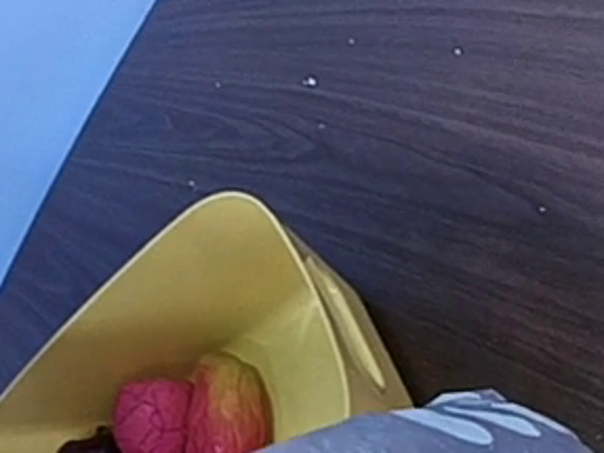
| the spot at (x=116, y=411) camera distance (cm) | 47.7 |
| the spot at (x=171, y=34) camera distance (cm) | 79.6 |
| the spot at (x=346, y=224) camera distance (cm) | 50.0 |
| the spot at (x=70, y=156) camera distance (cm) | 82.9 |
| the spot at (x=377, y=338) camera distance (cm) | 41.3 |
| the spot at (x=219, y=70) camera distance (cm) | 69.3 |
| spatial distance the spot at (x=219, y=70) to the spot at (x=171, y=34) (cm) | 14.1 |
| estimated 3D distance, the spot at (x=70, y=156) to the spot at (x=116, y=411) (cm) | 43.9 |
